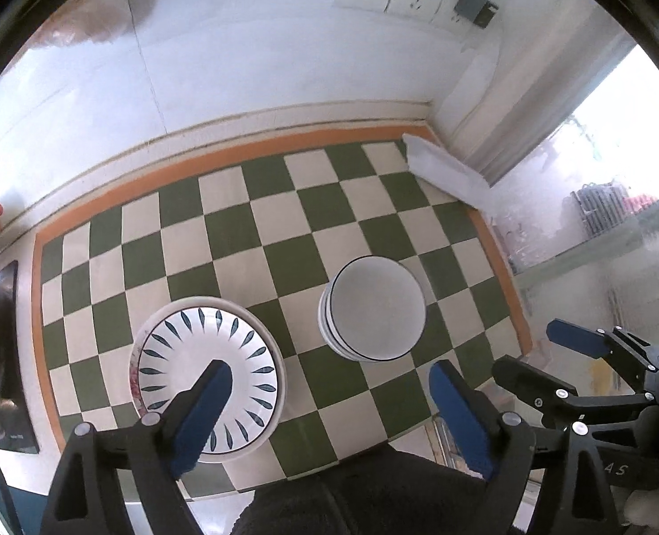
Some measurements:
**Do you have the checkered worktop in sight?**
yes

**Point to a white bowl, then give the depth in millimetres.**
(x=376, y=313), 283 mm

